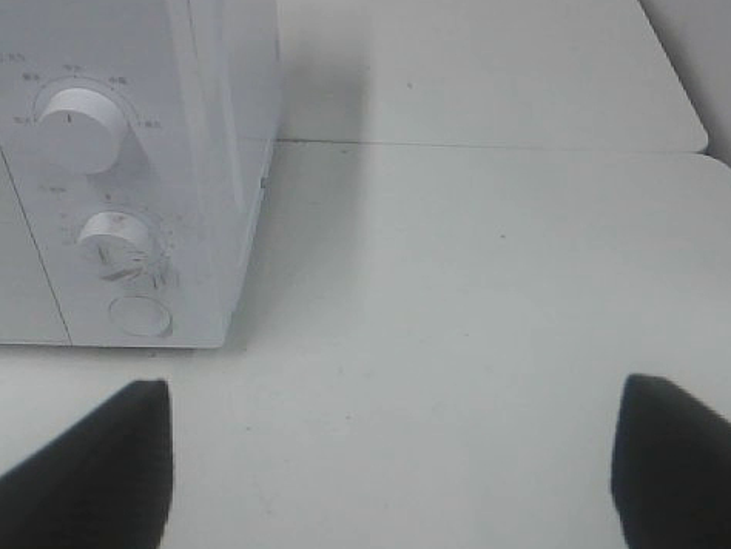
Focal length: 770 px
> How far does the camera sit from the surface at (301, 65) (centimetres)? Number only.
74.9
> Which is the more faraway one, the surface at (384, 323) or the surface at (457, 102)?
surface at (457, 102)
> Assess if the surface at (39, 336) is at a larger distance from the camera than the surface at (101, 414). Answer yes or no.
Yes.
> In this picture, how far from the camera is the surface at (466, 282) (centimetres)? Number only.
54.3
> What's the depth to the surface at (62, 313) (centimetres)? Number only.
46.3
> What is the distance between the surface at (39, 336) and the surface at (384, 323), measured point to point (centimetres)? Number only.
21.3
